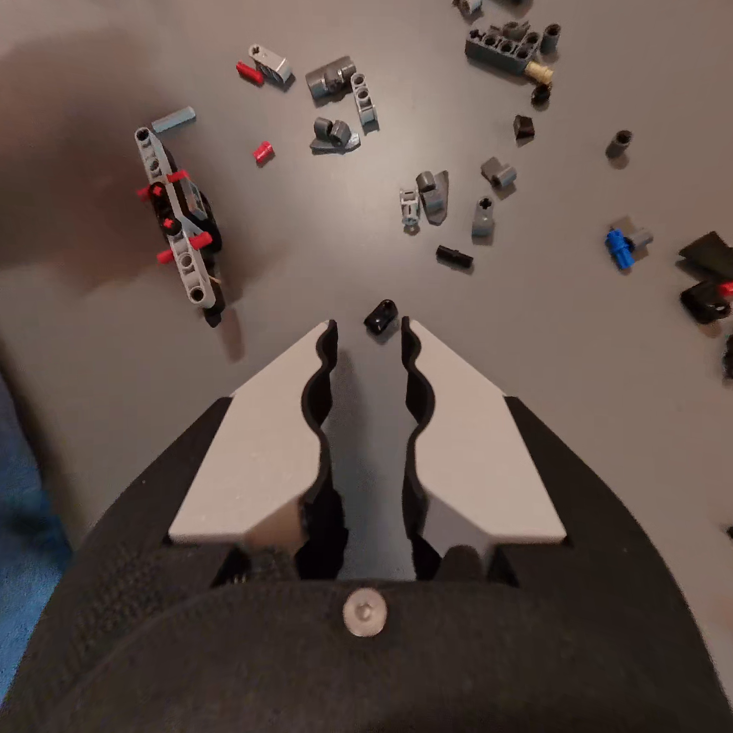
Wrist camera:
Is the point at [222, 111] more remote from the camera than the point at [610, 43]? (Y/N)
Y
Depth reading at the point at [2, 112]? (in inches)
The photo places the point at [2, 112] at a depth of 8.4 inches.
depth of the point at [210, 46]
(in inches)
The z-distance from the camera to the point at [210, 46] is 7.7 inches.
